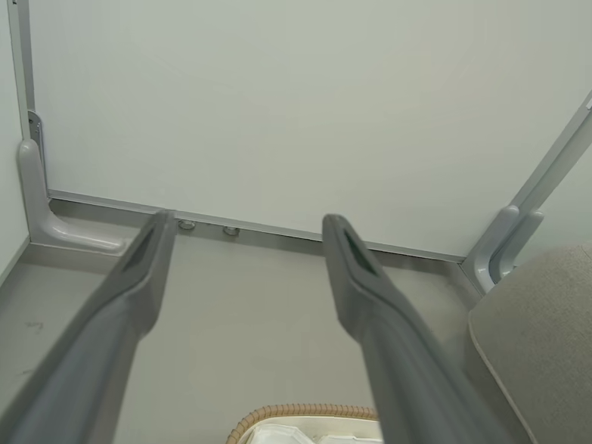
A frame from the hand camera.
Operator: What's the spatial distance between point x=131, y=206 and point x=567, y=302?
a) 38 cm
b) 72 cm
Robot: b
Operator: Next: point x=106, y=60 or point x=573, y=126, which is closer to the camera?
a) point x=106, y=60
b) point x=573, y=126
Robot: a
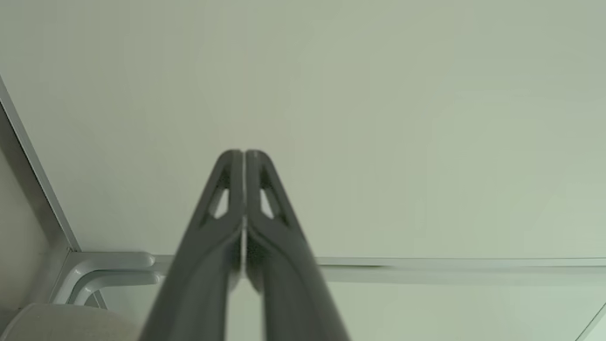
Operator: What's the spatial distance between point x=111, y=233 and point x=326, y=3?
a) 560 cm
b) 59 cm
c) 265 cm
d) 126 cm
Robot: b
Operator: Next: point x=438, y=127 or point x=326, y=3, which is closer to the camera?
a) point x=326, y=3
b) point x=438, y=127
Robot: a
